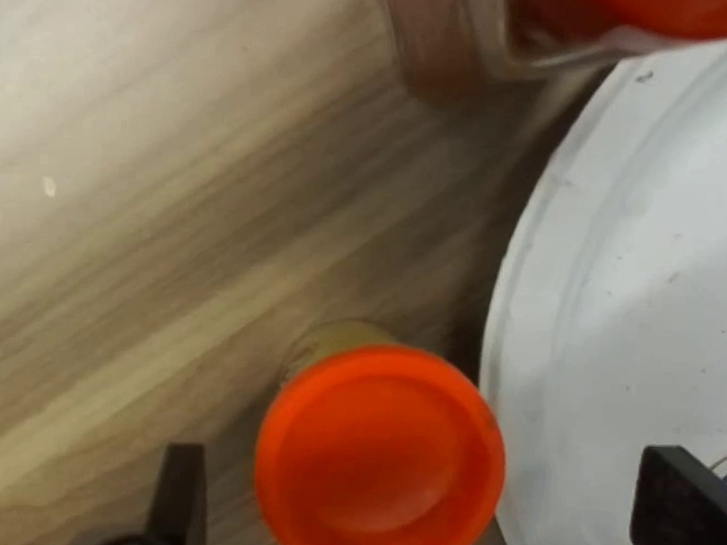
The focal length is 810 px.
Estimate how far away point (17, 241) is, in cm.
20.2
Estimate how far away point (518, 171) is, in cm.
19.9
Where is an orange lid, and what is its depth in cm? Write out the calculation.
Position in the image: (378, 474)
Opposite edges: (256, 465), (504, 465)
Size in the image = 504 - 256 = 248 px
Real size ≈ 5.0 cm
Distance = focal length · real size / size in the image = 810 · 5.0 / 248 = 16.3 cm
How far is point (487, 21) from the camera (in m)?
0.12
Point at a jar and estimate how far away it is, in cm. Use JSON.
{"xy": [494, 20], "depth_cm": 11.4}
